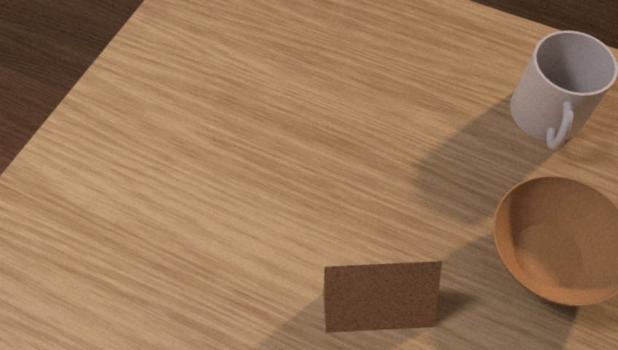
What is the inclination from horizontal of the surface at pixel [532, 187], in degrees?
66
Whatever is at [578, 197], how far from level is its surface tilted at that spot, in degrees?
60
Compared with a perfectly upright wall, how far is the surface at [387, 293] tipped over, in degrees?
28
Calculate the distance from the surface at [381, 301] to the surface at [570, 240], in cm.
22.1
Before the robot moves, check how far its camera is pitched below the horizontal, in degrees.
61
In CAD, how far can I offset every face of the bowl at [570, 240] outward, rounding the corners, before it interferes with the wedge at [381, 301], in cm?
6.3
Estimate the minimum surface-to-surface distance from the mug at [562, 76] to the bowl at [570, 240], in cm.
3.8
